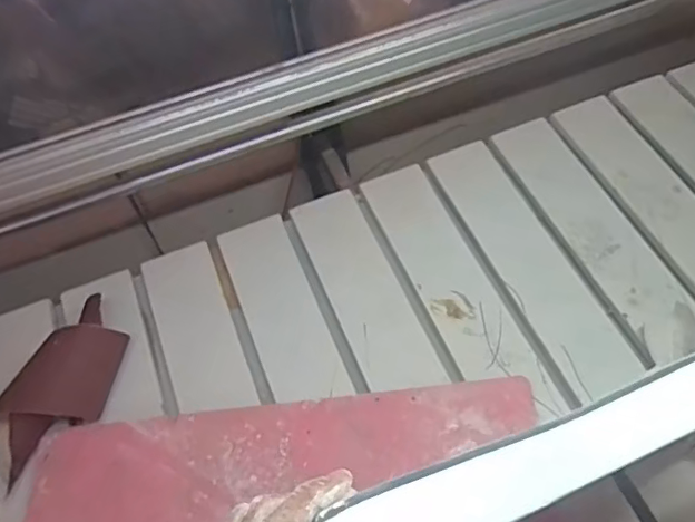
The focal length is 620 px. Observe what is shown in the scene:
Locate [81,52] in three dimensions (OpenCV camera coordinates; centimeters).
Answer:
(-42.7, -33.4, 102.9)

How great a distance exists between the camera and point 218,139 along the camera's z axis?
0.703 metres

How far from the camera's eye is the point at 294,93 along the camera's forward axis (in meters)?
0.701

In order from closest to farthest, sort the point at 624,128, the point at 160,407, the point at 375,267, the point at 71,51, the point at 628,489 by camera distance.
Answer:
the point at 628,489 → the point at 160,407 → the point at 375,267 → the point at 624,128 → the point at 71,51

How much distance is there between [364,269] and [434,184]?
0.547 feet

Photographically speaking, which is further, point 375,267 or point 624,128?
point 624,128

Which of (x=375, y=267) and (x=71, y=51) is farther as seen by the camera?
(x=71, y=51)

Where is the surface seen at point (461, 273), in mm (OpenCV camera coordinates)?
(145, 17, 776)

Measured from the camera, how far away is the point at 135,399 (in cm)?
71.5

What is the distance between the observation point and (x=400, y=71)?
732 mm

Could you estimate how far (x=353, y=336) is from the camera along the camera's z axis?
2.438 ft

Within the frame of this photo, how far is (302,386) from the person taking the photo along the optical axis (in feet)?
2.351

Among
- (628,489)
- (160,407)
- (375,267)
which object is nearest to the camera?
(628,489)

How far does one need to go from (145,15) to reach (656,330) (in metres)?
0.939

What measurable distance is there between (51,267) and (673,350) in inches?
35.22

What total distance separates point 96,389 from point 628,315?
24.62 inches

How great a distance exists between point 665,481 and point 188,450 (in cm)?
49.6

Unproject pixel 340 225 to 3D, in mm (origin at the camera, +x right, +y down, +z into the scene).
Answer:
(-8, -46, 835)

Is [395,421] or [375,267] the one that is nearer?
[395,421]

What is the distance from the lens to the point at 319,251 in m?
0.816

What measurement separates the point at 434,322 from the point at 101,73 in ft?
2.350

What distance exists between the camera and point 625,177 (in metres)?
0.835

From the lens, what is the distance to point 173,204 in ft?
3.263
